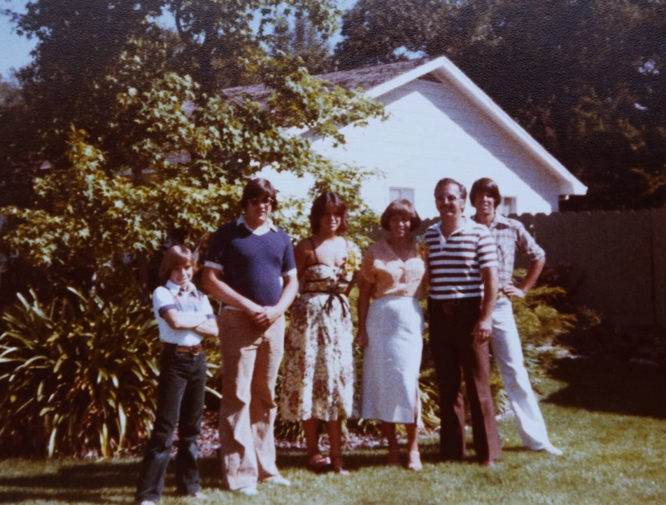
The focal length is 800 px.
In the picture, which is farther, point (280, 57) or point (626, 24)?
point (626, 24)

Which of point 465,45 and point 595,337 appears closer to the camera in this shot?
point 595,337

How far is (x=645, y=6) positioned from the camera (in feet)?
77.9

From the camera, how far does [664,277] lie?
40.8 feet

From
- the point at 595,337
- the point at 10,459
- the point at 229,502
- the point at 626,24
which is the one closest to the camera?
the point at 229,502

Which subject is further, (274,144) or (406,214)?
(274,144)

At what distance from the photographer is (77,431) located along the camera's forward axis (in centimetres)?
652

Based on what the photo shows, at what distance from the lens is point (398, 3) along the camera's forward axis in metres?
28.8

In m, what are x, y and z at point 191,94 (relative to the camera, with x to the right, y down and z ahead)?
(-1.45, -1.61, 8.19)

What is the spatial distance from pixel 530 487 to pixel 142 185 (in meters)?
4.59

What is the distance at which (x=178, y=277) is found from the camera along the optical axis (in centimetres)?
505

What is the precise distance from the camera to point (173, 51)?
8.37 meters

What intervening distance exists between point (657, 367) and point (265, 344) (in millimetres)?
6395

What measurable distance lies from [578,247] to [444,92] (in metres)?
4.75

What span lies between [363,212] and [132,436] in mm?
3562

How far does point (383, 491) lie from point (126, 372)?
8.78 ft

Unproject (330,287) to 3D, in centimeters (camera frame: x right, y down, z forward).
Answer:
(-2, 25, 565)

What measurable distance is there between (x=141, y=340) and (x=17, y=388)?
1.07m

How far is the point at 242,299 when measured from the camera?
506 centimetres

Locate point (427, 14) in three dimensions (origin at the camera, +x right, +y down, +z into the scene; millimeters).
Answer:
(3297, -8335, 28109)

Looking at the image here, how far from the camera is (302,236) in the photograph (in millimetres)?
8180

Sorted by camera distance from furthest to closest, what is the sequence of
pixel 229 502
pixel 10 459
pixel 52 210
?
1. pixel 52 210
2. pixel 10 459
3. pixel 229 502

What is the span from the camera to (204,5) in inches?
330
